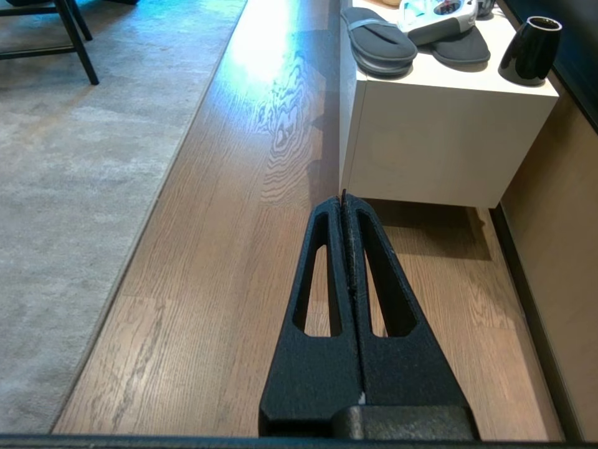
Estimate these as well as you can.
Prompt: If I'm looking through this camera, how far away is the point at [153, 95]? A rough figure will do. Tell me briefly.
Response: Roughly 1363mm from the viewpoint.

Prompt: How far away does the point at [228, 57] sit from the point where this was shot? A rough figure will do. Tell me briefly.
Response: Around 1557mm.

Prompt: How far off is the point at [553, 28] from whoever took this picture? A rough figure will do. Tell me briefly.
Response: 694mm, roughly.

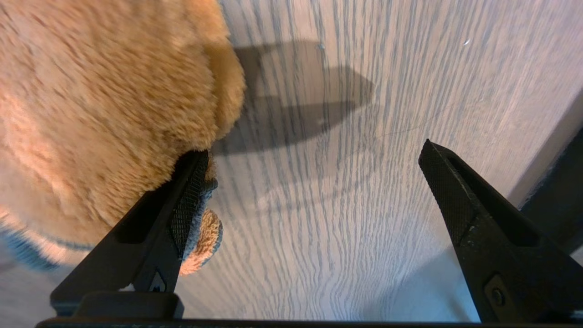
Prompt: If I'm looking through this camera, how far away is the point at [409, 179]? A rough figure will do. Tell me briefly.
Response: Roughly 219mm from the viewpoint.

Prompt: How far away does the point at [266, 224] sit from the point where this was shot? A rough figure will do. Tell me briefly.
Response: Around 196mm.

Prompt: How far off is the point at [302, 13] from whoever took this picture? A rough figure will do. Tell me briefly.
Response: 111mm, roughly.

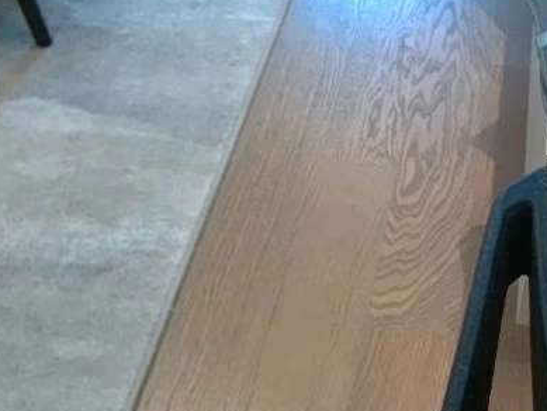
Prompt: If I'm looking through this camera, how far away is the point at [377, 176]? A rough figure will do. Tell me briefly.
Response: Roughly 1425mm from the viewpoint.

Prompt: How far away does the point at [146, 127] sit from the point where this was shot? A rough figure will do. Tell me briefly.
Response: Around 1542mm.

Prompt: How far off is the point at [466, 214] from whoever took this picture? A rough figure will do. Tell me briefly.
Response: 1357mm, roughly.

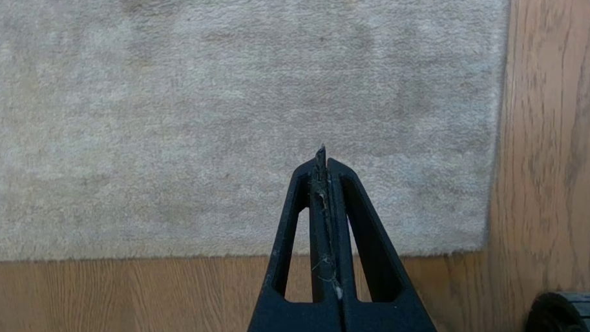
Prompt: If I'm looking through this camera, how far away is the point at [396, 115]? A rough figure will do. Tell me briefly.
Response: Roughly 526mm from the viewpoint.

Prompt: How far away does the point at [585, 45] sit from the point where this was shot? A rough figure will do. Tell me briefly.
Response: Around 513mm.

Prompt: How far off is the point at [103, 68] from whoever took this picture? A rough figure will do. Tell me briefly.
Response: 522mm, roughly.

